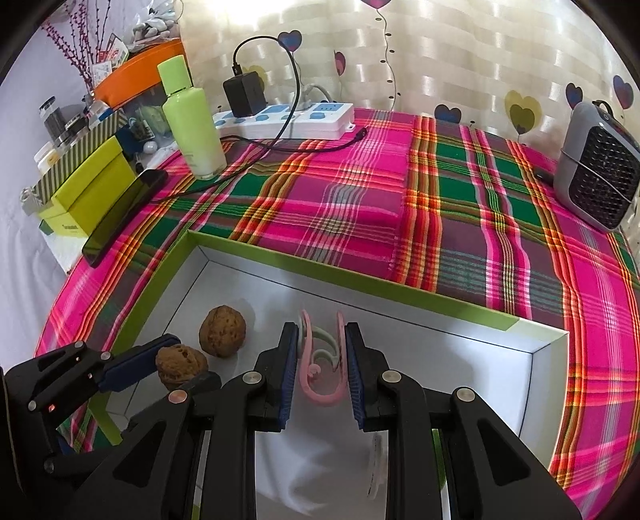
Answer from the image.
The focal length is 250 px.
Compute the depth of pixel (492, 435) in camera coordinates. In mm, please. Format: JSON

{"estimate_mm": 45}

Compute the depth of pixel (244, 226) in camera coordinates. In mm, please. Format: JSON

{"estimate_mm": 193}

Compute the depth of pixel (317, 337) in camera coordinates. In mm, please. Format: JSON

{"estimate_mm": 124}

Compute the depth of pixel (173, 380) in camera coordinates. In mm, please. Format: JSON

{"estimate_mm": 104}

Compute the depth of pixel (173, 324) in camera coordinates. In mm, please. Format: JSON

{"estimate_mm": 149}

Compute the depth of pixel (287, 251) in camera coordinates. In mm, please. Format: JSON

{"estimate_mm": 172}

